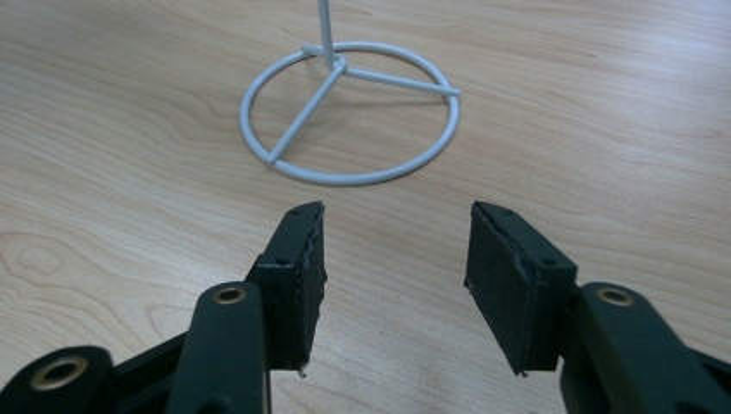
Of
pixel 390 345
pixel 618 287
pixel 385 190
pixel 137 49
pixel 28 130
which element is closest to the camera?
pixel 618 287

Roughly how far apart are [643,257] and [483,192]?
0.248 feet

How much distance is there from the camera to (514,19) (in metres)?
0.298

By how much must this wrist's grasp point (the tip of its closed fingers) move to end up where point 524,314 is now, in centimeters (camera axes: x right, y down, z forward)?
(2.3, 1.3, -3.8)

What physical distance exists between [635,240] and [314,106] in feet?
0.567

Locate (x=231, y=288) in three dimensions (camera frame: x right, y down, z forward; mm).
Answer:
(-25, 15, 71)

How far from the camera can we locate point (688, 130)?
0.216 meters

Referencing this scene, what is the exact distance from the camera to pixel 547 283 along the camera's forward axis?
71 mm

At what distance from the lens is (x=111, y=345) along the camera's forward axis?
15.0 centimetres

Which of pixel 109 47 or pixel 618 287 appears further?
pixel 109 47

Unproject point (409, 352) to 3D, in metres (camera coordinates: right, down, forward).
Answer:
(0.018, 0.056, 0.145)

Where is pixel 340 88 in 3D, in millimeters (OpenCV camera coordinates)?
(-15, -79, 247)

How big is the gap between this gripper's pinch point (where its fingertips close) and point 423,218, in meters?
0.074

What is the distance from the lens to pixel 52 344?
151mm

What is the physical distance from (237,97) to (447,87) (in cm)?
13.7

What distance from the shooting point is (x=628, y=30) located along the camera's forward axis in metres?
0.284

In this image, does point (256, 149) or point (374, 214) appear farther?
point (256, 149)

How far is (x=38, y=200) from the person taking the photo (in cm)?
19.7

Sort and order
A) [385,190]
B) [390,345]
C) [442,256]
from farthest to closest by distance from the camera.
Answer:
1. [385,190]
2. [442,256]
3. [390,345]

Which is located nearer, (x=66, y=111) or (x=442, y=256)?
(x=442, y=256)

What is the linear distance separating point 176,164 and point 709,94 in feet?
1.078

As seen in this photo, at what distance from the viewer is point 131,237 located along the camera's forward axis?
7.15 inches

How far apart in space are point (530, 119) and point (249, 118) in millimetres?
171

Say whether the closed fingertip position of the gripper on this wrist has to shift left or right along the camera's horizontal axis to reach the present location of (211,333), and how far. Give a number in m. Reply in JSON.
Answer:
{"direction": "left", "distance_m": 0.033}

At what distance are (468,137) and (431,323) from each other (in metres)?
0.114

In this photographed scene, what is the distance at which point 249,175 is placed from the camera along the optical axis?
8.04 inches

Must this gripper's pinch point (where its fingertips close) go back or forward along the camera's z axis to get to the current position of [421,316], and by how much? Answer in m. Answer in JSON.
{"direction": "forward", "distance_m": 0.042}
